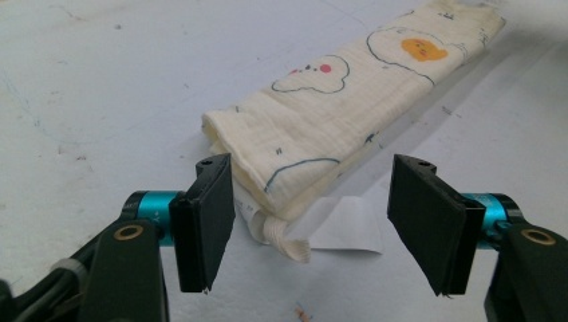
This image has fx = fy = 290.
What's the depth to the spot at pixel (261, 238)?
5.8in
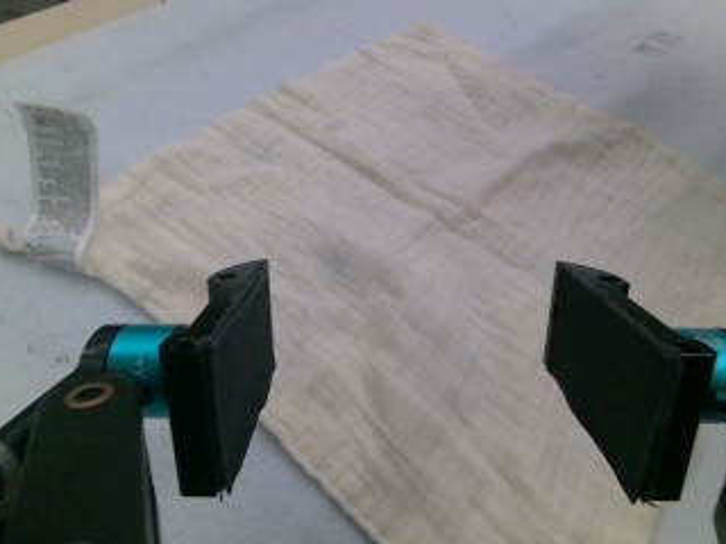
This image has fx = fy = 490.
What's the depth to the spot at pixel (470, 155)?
11.6in
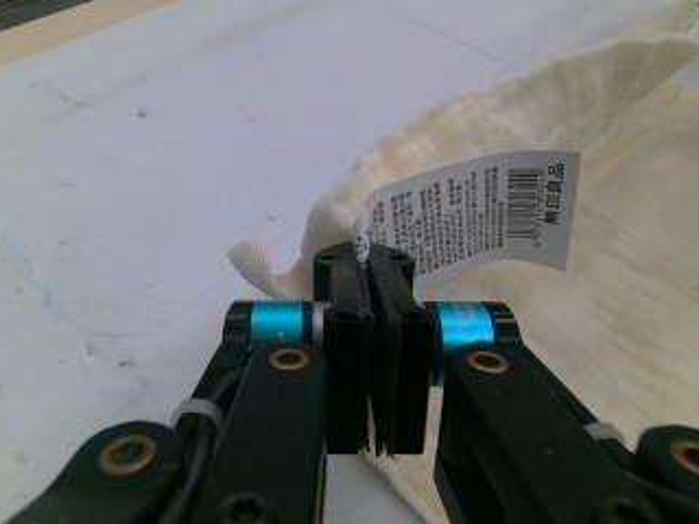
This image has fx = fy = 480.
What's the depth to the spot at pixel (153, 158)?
8.8in
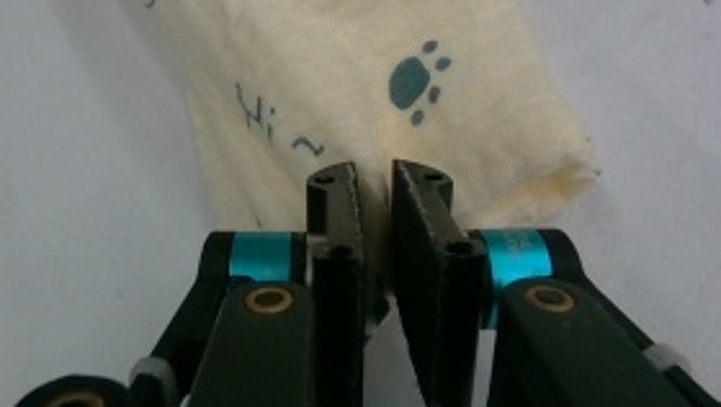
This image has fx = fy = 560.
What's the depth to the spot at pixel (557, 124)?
4.0in
